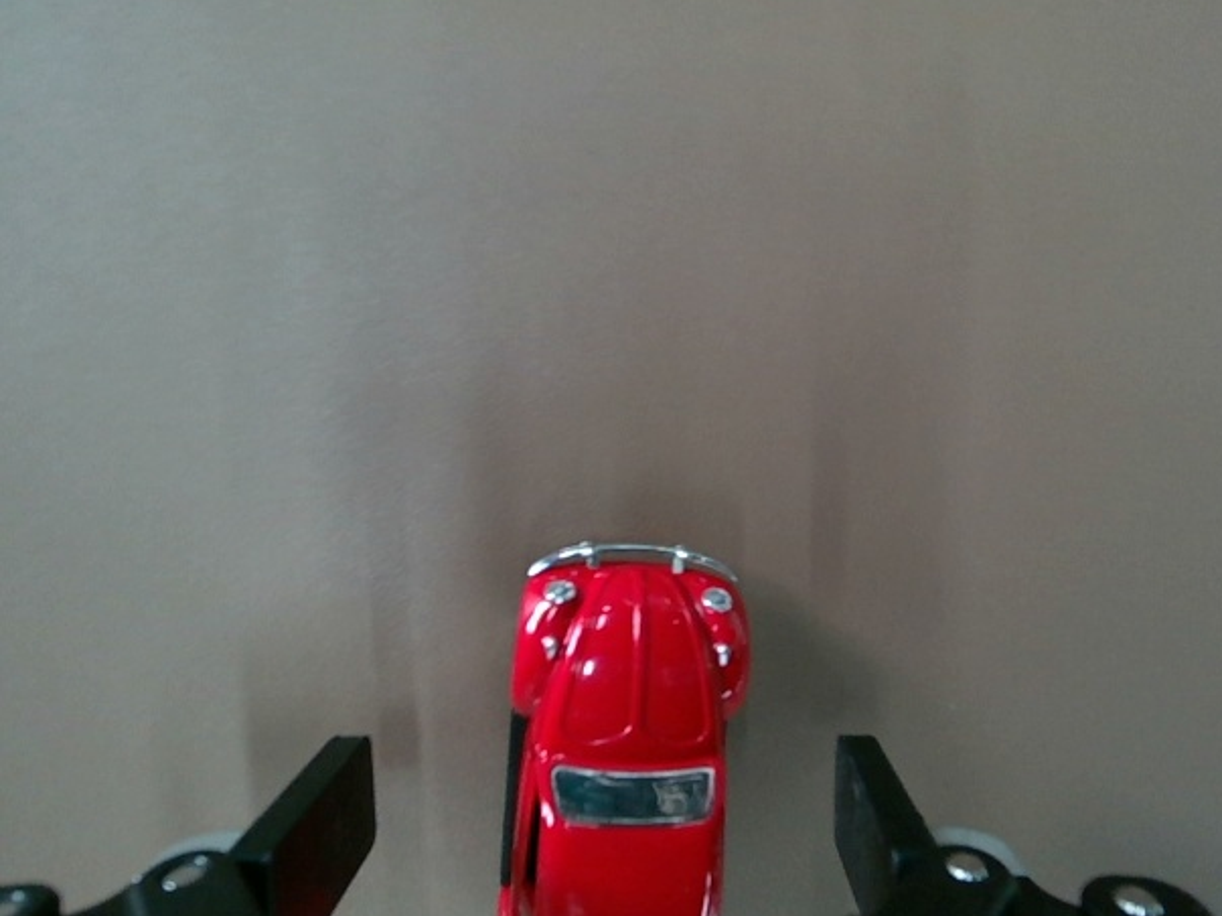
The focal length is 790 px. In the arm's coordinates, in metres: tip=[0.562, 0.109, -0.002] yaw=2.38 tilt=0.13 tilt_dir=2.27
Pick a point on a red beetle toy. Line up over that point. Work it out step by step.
Red beetle toy: at (619, 762)
Going straight down, the gripper lands at: (605, 753)
Offset right in the picture ≈ 0.000 m
Offset up in the picture ≈ 0.016 m
Picture right, in the arm's axes = (cos(yaw), sin(yaw)) = (cos(2.38), sin(2.38)) = (-0.724, 0.690)
Picture up, in the arm's axes = (-sin(yaw), cos(yaw)) = (-0.690, -0.724)
Move = offset right · picture right + offset up · picture up = 0.000 · (-0.724, 0.690) + 0.016 · (-0.690, -0.724) = (-0.011, -0.012) m
Target = tip + move = (0.562, 0.109) + (-0.011, -0.012) = (0.551, 0.097) m
Distance to move = √((-0.011)² + (-0.012)²) = 0.016 m
Already lined up (within 0.02 m)? 0.016 < 0.02, so yes
